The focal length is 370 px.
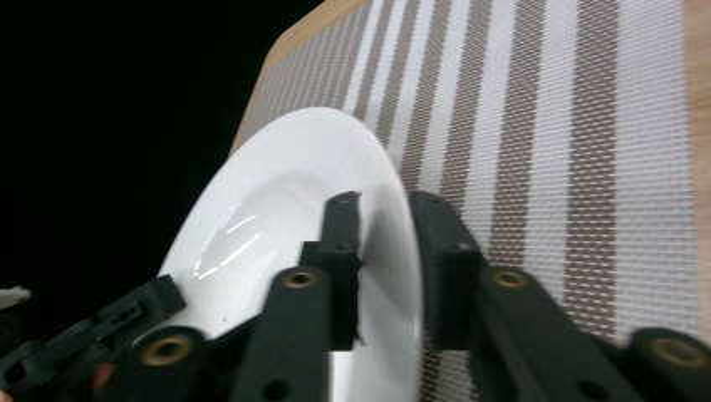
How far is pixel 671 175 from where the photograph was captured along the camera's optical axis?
8.9cm

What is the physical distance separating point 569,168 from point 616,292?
0.122 feet

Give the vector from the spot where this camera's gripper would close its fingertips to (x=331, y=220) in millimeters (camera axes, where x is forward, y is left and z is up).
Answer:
(-25, 14, 2)

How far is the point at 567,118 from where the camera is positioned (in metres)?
0.113

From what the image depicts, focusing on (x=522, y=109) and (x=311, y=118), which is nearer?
(x=522, y=109)

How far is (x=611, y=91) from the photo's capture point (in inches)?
4.20

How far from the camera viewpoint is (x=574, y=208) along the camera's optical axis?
0.334ft

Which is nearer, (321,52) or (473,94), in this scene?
(473,94)

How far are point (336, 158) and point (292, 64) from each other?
0.194 metres

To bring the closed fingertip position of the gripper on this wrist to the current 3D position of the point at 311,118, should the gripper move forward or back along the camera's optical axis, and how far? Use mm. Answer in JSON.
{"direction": "forward", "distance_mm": 52}

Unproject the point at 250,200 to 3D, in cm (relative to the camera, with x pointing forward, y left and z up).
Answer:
(20.3, 5.8, 0.0)

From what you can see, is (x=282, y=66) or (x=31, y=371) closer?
(x=31, y=371)

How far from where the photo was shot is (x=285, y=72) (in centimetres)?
31.0

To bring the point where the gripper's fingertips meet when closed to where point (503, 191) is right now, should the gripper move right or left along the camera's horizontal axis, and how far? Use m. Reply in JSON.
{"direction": "right", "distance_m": 0.040}

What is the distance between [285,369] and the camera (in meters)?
0.049

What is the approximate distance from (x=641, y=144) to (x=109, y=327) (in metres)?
0.232

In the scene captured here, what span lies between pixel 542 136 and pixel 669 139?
0.032 m

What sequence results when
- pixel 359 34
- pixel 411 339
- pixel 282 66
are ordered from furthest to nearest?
pixel 282 66
pixel 359 34
pixel 411 339

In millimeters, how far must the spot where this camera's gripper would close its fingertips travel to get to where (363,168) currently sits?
18

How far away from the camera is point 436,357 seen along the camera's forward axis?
0.114 metres

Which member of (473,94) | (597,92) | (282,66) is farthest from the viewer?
(282,66)

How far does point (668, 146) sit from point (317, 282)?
94 millimetres

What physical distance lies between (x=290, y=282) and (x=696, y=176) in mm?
96

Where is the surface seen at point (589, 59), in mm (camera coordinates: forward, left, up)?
(115, -75, 45)

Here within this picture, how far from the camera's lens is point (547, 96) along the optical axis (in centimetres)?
12.1

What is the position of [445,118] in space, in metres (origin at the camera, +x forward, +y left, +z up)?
(0.152, -0.038, 0.035)

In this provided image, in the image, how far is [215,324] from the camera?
207mm
